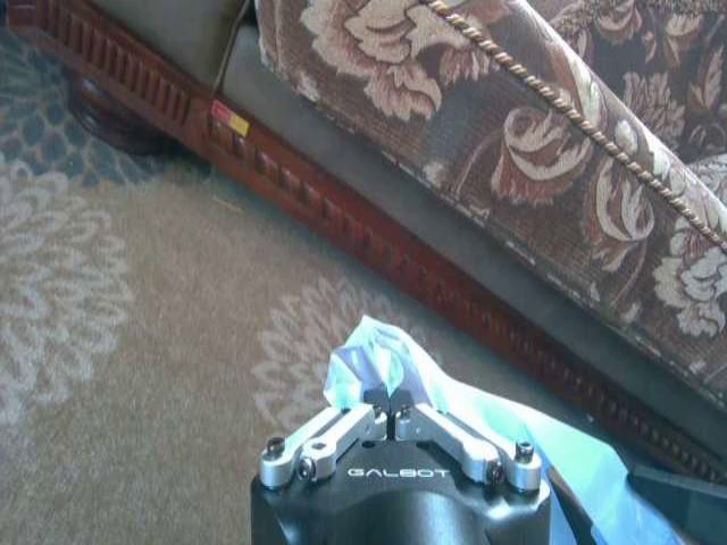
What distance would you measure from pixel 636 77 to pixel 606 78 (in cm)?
10.2

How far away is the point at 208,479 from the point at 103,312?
20.4cm

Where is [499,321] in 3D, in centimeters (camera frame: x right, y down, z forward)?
(25.6, 6.8, 73.0)

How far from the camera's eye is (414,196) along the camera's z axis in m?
0.629

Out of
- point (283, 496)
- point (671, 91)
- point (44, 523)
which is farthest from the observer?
point (671, 91)

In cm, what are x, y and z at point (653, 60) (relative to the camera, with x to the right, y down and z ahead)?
(81.0, -46.1, 104.9)

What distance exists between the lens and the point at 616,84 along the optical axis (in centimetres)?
103.6

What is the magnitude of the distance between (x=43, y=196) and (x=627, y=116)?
82.7 cm

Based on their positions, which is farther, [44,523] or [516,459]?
[44,523]

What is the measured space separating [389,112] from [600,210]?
335mm

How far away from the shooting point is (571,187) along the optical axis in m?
0.530

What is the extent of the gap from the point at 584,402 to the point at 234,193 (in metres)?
0.834

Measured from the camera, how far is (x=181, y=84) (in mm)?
543

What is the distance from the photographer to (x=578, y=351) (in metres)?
0.789

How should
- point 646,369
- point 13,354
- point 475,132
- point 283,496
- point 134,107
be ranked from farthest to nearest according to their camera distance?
point 646,369 > point 134,107 > point 475,132 > point 13,354 > point 283,496

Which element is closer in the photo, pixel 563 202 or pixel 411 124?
pixel 411 124

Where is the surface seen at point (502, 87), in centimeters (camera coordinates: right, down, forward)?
(17.3, -18.3, 47.8)

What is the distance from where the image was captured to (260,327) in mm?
578

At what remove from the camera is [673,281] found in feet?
1.963

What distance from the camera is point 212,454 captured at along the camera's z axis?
0.435 meters

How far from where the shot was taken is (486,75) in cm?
47.2

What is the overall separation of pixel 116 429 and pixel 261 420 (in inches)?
6.45

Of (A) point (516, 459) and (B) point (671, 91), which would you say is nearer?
(A) point (516, 459)
